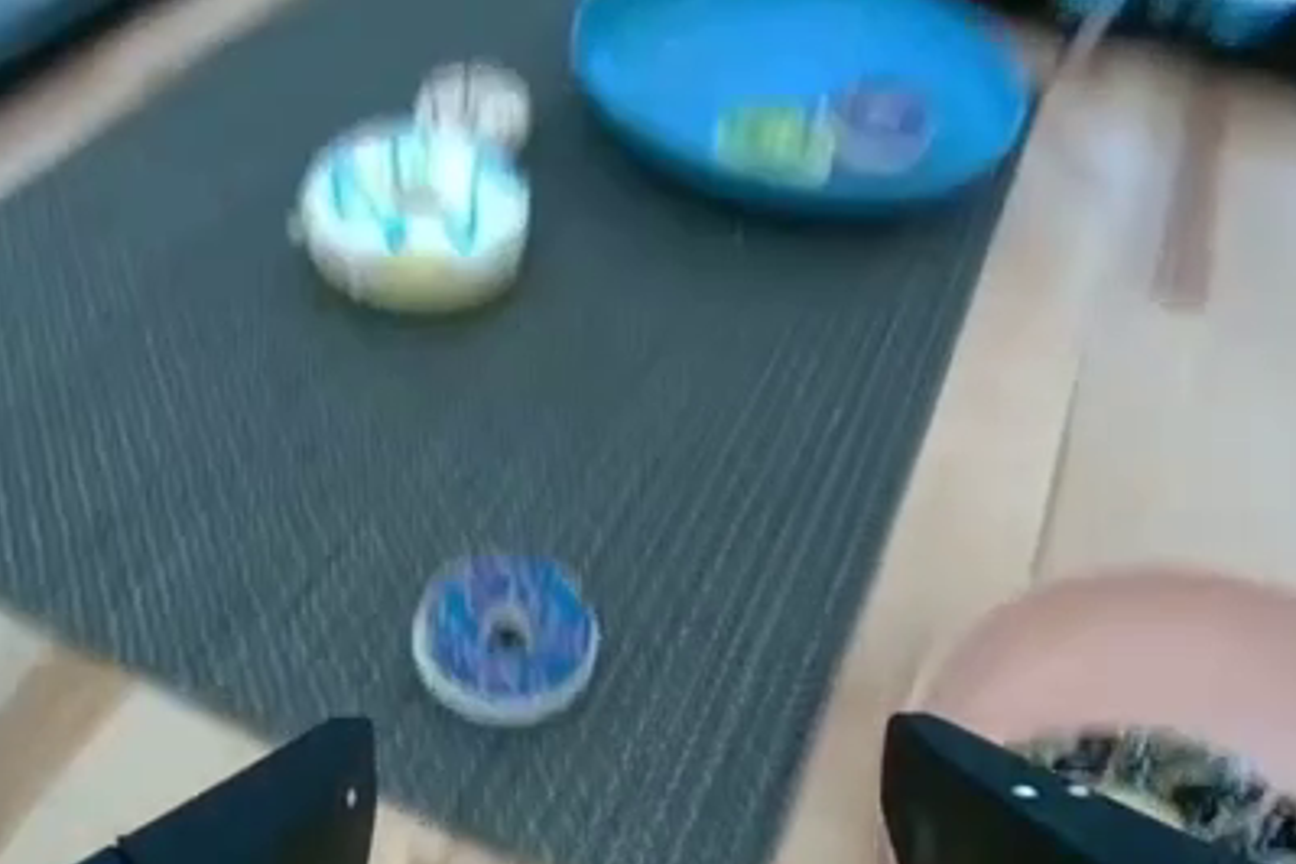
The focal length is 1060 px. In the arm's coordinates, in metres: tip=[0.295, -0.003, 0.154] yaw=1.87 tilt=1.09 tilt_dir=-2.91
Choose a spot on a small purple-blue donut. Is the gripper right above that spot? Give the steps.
Small purple-blue donut: at (508, 628)
Where the gripper would land: below the image
Error right in the image ≈ -0.004 m
Error up in the image ≈ 0.125 m
Image right, in the arm's axes = (cos(yaw), sin(yaw)) = (cos(1.87), sin(1.87)) = (-0.295, 0.956)
Image up, in the arm's axes = (-sin(yaw), cos(yaw)) = (-0.956, -0.295)
Move = error right × image right + error up × image up = -0.004 × (-0.295, 0.956) + 0.125 × (-0.956, -0.295) = (-0.118, -0.041) m
Goal = tip + move = (0.295, -0.003) + (-0.118, -0.041) = (0.177, -0.044) m
Distance to move = √((-0.118)² + (-0.041)²) = 0.125 m
Lined up (within 0.02 m)? 0.125 ≥ 0.02, so no
